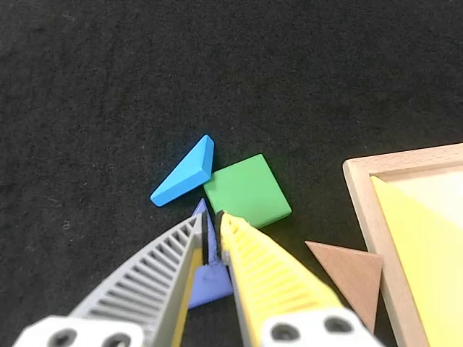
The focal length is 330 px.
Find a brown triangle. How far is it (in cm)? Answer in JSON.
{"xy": [347, 272], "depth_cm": 15.6}
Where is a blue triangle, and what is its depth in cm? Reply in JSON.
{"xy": [184, 173], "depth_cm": 16.5}
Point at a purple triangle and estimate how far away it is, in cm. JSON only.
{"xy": [208, 282], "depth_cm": 14.9}
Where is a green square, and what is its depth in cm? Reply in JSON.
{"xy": [248, 191], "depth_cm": 16.7}
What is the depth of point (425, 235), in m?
0.165
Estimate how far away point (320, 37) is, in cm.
22.1
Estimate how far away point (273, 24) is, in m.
0.226
